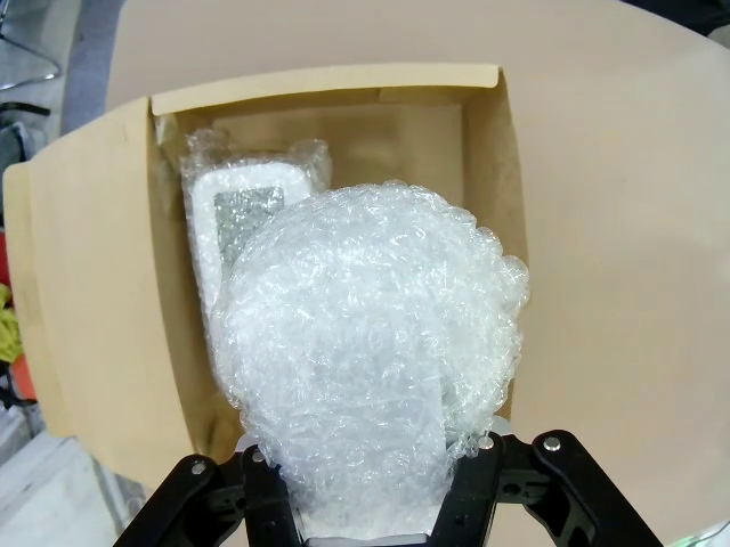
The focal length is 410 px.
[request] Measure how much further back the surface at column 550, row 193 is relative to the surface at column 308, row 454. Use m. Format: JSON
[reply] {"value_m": 0.186}
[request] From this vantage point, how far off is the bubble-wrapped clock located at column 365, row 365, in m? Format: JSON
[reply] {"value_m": 0.092}
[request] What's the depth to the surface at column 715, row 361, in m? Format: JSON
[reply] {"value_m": 0.311}
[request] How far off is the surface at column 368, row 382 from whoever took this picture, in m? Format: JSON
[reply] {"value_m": 0.092}
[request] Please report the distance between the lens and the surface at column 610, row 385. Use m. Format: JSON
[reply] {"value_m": 0.311}
